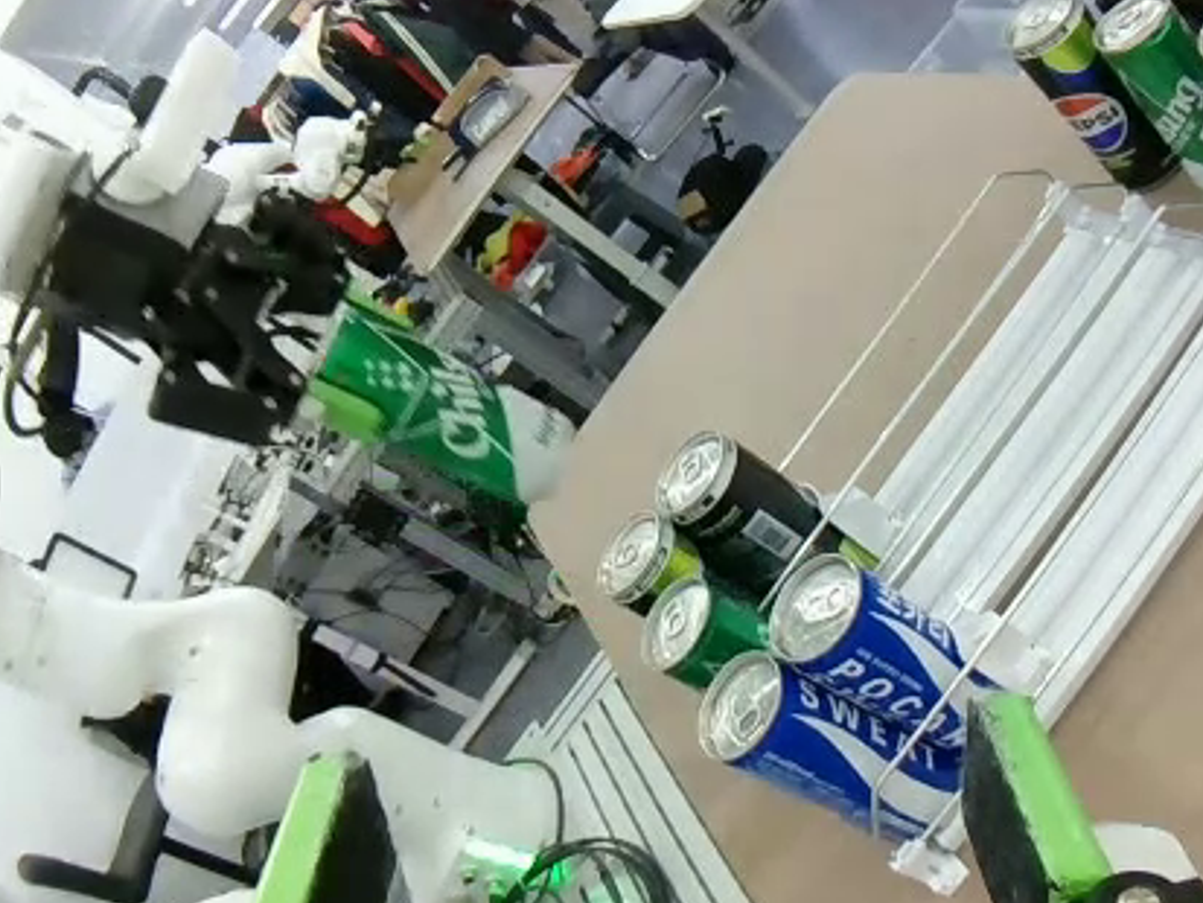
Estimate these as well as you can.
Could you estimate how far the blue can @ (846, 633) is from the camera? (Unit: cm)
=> 43.3cm.
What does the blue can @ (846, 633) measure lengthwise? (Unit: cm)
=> 8.7cm.
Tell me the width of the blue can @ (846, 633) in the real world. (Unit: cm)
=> 4.9cm.
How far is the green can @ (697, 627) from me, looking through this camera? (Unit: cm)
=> 51.1cm.
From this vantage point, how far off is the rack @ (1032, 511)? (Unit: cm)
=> 57.4cm.
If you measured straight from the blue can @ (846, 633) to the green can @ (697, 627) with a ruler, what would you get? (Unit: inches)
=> 4.0in.
